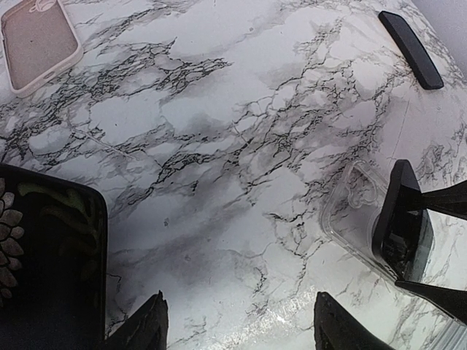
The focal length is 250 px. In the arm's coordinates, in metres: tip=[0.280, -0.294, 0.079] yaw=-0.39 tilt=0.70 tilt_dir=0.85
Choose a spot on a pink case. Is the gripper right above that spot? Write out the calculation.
Pink case: pixel (42, 47)
Where the gripper would land: (214, 280)
Gap right in the image: about -0.175 m
Gap up in the image: about 0.197 m
Image right, in the arm's axes = (cos(yaw), sin(yaw)) = (cos(-0.39), sin(-0.39)) = (0.925, -0.380)
Image up, in the arm's axes = (-sin(yaw), cos(yaw)) = (0.380, 0.925)
Move = gap right * image right + gap up * image up = -0.175 * (0.925, -0.380) + 0.197 * (0.380, 0.925) = (-0.087, 0.249) m
New position = tip + move = (0.280, -0.294) + (-0.087, 0.249) = (0.193, -0.045) m
Length of the move = sqrt((-0.087)^2 + 0.249^2) = 0.264 m
Lined up (within 0.02 m)? 0.264 >= 0.02, so no
